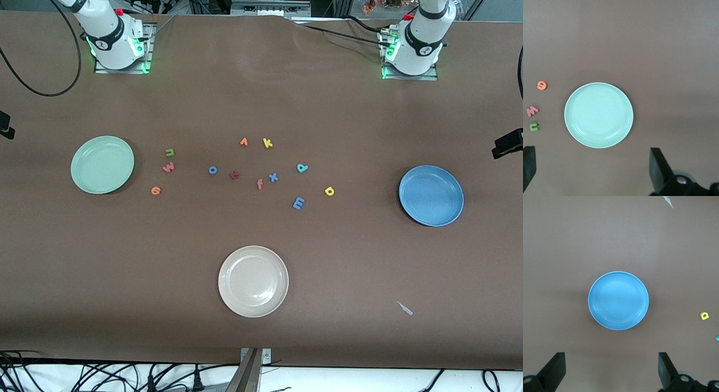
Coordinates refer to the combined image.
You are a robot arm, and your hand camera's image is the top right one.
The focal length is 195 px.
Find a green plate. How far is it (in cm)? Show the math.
Position in the image: (599, 115)
Edges: (564, 115), (633, 115)
Apparent size = 633 - 564 = 69 px
Actual size ~ 19.9 cm
Distance = focal length * actual size / apparent size = 195 * 19.9 / 69 = 56.2 cm
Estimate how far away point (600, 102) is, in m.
0.570
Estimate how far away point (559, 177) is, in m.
0.624
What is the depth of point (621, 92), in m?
0.540
